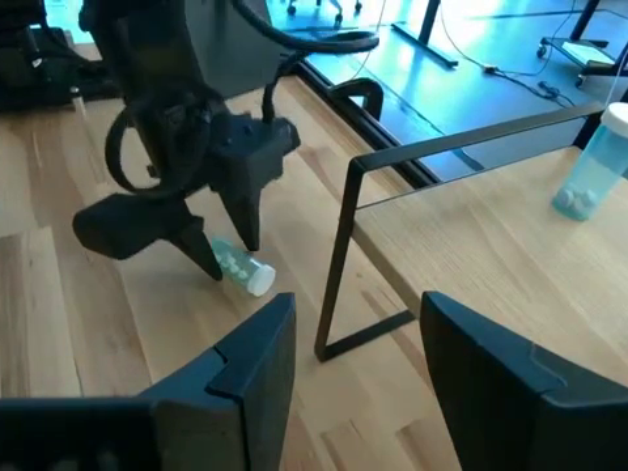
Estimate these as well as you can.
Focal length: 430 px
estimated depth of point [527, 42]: 342.5 centimetres
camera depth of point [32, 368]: 29.4 centimetres
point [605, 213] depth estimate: 24.8 centimetres
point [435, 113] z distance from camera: 242.6 centimetres
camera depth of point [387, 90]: 255.5 centimetres
